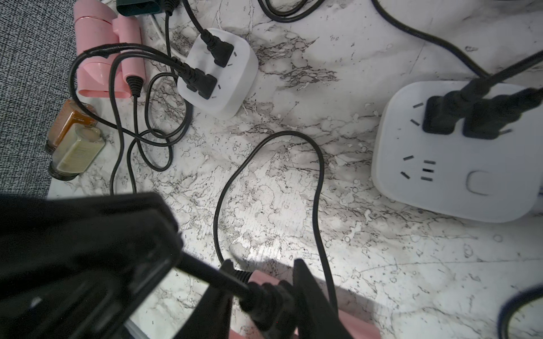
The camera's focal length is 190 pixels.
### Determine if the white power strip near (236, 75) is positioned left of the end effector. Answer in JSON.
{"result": true}

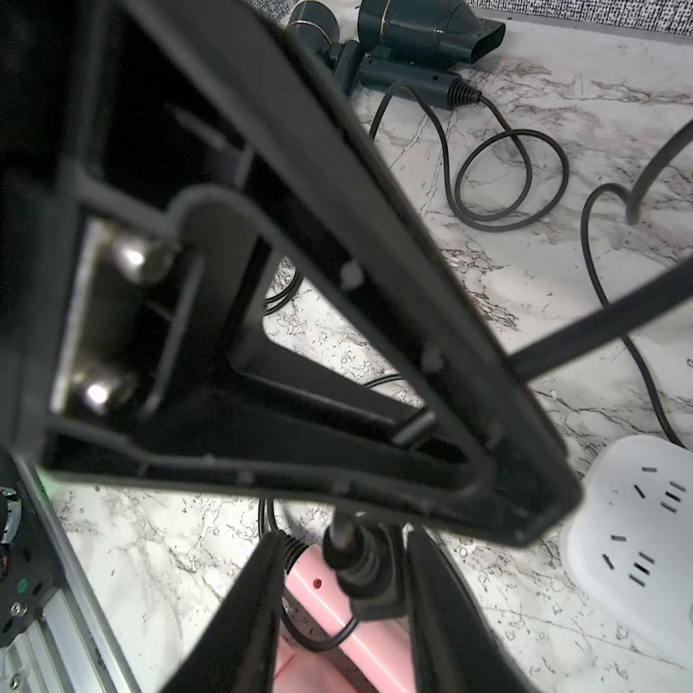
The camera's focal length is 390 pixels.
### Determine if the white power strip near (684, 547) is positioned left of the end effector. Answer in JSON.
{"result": false}

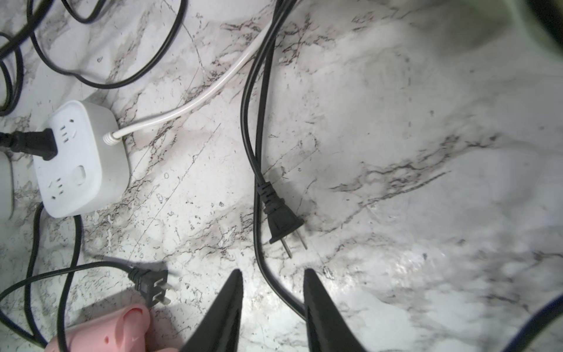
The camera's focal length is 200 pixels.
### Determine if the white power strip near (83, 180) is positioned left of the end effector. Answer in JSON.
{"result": true}

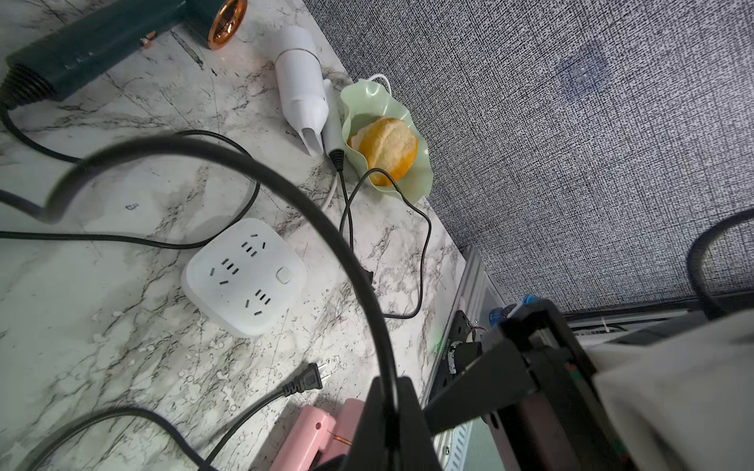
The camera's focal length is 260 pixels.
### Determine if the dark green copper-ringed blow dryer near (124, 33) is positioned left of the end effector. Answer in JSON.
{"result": true}

